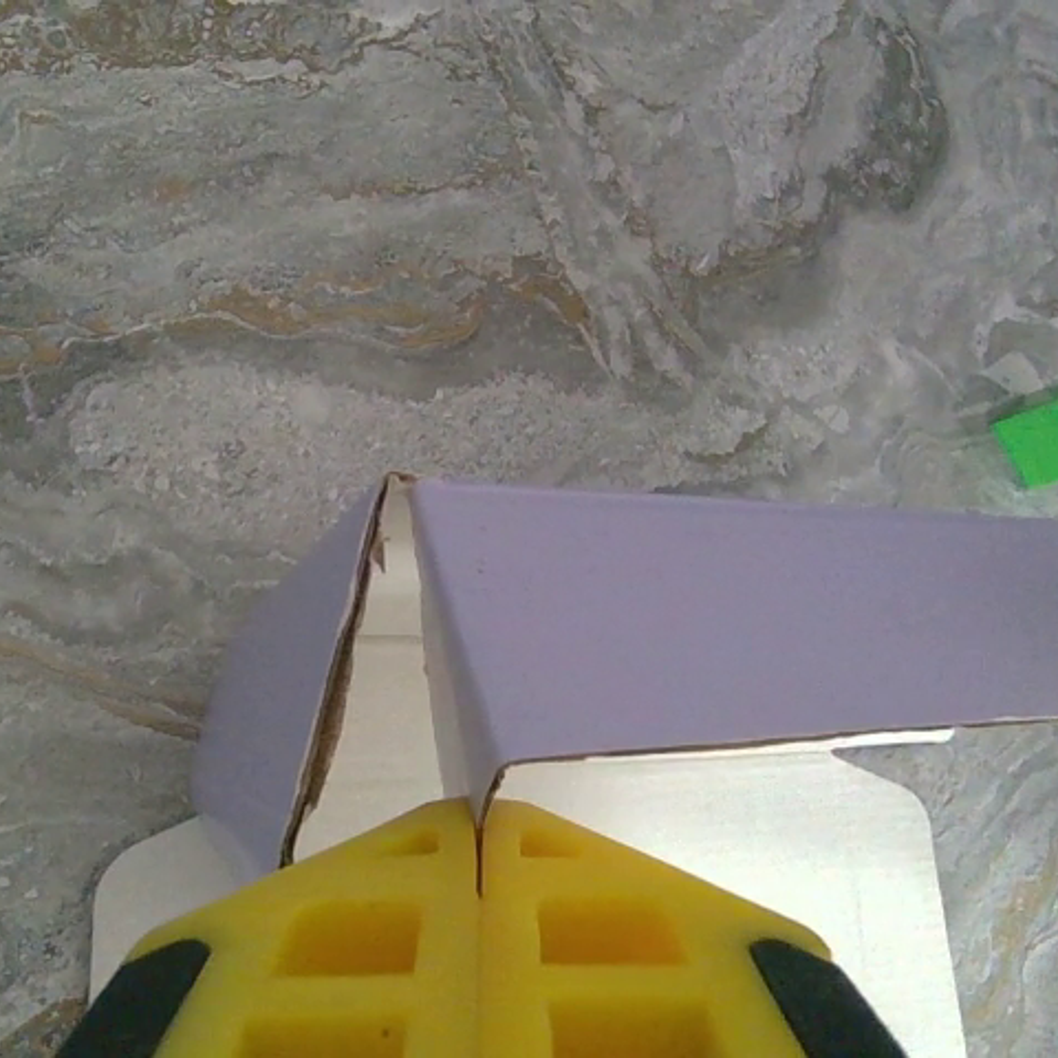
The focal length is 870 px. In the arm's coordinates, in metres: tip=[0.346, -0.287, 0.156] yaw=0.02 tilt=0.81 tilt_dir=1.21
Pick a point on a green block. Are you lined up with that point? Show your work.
Green block: at (1056, 439)
Going straight down, the gripper lands at: (279, 818)
Gap right in the picture ~ 0.291 m
Gap up in the picture ~ 0.137 m
Picture right, in the arm's axes = (cos(yaw), sin(yaw)) = (cos(0.02), sin(0.02)) = (1.000, 0.020)
Picture up, in the arm's axes = (-sin(yaw), cos(yaw)) = (-0.020, 1.000)
Move = gap right * picture right + gap up * picture up = 0.291 * (1.000, 0.020) + 0.137 * (-0.020, 1.000) = (0.288, 0.143) m
New position = tip + move = (0.346, -0.287) + (0.288, 0.143) = (0.634, -0.144) m
Length of the move = sqrt(0.288**2 + 0.143**2) = 0.322 m
Lined up (within 0.02 m)? 0.322 >= 0.02, so no
